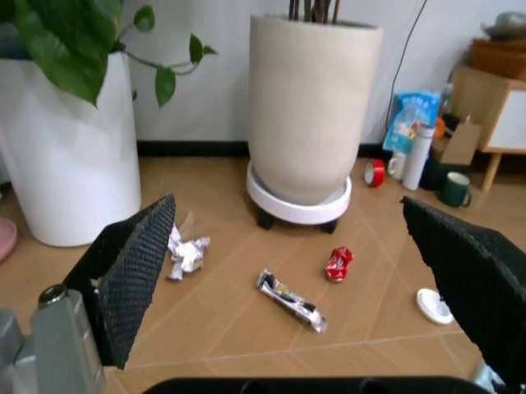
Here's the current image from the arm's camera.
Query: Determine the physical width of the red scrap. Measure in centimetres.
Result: The span of the red scrap from edge to edge is 5.8 centimeters.
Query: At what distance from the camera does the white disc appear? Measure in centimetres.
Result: From where the picture was taken, the white disc is about 74.4 centimeters away.
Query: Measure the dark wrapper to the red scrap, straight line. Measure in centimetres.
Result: Measured in 3D, the distance from the dark wrapper to the red scrap is 19.1 centimeters.
